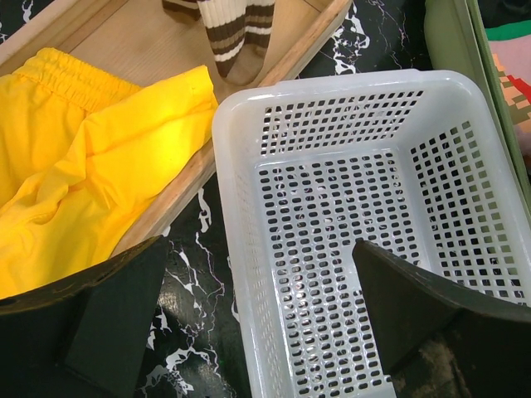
The jaws are nearer to one of the green cloth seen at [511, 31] and the white basket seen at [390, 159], namely the white basket.
